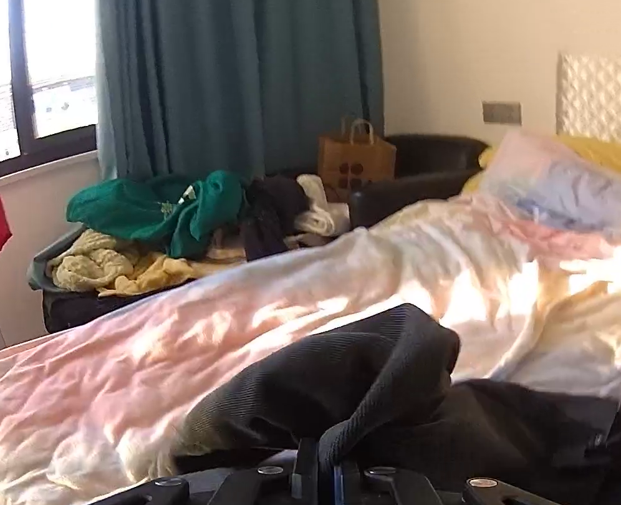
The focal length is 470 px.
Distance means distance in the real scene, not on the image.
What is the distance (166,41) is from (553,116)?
139.4 centimetres

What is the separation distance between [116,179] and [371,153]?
944mm

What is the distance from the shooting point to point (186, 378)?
44.3 cm

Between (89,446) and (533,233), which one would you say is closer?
(89,446)

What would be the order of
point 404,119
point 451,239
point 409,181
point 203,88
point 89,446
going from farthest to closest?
point 404,119 → point 203,88 → point 409,181 → point 451,239 → point 89,446

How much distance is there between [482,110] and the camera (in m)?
1.722

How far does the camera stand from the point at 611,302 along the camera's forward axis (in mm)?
539

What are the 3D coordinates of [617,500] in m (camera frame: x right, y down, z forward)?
(0.149, 0.112, 0.163)

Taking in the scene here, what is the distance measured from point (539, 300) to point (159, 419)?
484 mm

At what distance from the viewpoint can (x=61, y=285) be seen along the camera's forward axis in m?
1.248

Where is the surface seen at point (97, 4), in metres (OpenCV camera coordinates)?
(-0.726, -0.899, 1.327)

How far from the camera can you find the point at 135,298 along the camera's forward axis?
115.6 cm

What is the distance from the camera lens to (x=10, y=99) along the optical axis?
4.672 ft

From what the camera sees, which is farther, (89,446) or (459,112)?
(459,112)

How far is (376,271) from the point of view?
66.2 cm

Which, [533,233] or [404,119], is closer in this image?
[533,233]

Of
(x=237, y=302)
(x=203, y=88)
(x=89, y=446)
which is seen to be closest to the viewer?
(x=89, y=446)

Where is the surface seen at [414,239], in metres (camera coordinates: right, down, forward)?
(0.179, -0.026, 0.796)

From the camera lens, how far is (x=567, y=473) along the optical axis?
0.558 feet

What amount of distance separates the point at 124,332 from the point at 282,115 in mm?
1523

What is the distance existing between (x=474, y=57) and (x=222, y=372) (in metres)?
1.699

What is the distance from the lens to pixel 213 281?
2.060 feet

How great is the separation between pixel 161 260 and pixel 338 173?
0.803 m
